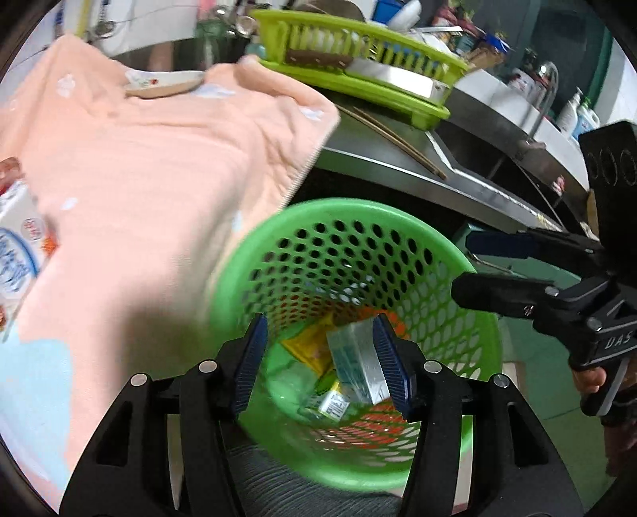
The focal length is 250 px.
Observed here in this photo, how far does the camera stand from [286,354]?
373mm

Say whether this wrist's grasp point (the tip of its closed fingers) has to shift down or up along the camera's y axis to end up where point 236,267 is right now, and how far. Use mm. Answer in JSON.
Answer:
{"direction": "up", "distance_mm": 27}

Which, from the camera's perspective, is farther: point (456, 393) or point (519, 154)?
point (519, 154)

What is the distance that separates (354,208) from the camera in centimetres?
26.0

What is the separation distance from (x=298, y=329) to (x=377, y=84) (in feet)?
1.499

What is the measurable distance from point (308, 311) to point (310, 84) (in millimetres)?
427

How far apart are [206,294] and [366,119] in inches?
14.96

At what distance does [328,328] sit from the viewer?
38.4 cm

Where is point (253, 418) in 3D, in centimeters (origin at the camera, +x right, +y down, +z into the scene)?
(-4.0, 9.7, 12.0)

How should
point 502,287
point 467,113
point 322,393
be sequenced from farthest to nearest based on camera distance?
point 467,113 > point 322,393 > point 502,287

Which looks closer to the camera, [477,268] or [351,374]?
[351,374]

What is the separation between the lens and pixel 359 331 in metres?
0.297

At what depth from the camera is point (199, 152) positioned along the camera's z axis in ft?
0.674

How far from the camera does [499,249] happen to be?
0.148 metres

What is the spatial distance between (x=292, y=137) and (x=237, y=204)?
109mm

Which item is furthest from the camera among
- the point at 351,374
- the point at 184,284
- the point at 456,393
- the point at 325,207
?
the point at 351,374

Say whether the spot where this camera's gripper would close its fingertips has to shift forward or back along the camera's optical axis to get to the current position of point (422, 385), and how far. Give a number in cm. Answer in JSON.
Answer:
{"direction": "back", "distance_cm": 5.9}

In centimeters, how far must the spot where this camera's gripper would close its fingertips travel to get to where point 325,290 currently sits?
22.3

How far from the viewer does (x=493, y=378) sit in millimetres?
63

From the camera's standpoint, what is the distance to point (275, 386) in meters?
0.336

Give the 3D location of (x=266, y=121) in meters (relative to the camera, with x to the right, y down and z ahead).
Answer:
(-0.067, -0.168, 0.265)

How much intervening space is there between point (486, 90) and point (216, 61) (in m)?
0.805

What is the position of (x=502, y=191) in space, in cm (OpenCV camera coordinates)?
(33.0, -12.1, 34.6)

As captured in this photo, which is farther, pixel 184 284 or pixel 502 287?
pixel 184 284

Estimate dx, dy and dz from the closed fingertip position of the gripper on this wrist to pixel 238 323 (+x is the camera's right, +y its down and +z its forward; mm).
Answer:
(-62, 15, 43)

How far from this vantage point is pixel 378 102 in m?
0.409

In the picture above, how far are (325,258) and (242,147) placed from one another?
0.532ft
